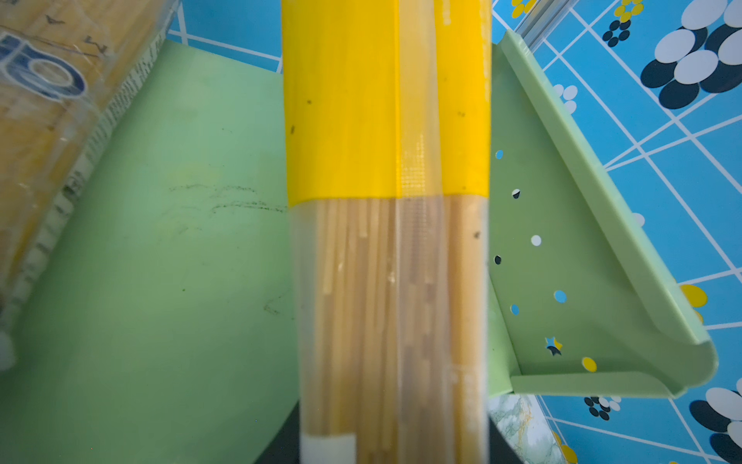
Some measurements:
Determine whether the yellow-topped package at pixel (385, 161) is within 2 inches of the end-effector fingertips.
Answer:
No
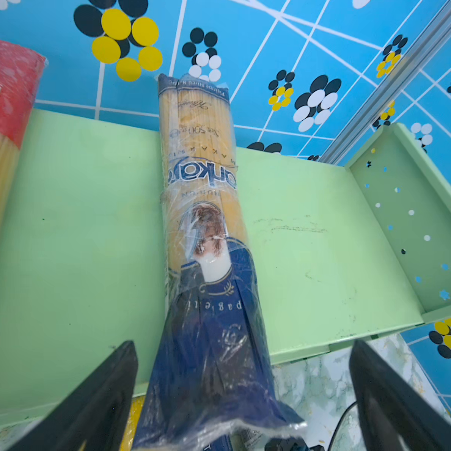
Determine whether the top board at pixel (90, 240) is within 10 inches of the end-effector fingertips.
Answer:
Yes
